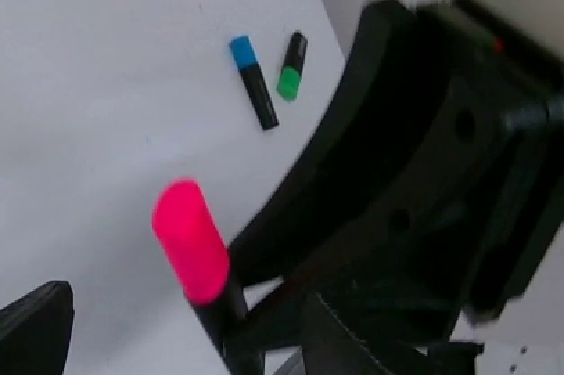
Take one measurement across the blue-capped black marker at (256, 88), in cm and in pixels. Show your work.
Physical size ≈ 10.4 cm
Edge pixels: (237, 37), (271, 128)
Apparent size = √((271 - 237)² + (128 - 37)²) = 97 px
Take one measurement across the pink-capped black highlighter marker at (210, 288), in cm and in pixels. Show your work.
Physical size ≈ 1.7 cm
Edge pixels: (187, 299), (233, 278)
Apparent size = √((233 - 187)² + (299 - 278)²) = 51 px
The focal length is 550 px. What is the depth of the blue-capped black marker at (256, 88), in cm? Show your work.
Depth = focal length × physical size / apparent size = 550 × 10.4 / 97 = 59.0 cm
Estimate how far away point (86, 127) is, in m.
0.442
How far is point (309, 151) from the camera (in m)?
0.195
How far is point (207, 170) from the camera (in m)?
0.531
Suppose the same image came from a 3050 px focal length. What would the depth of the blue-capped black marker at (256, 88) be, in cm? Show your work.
Depth = focal length × physical size / apparent size = 3050 × 10.4 / 97 = 327.0 cm
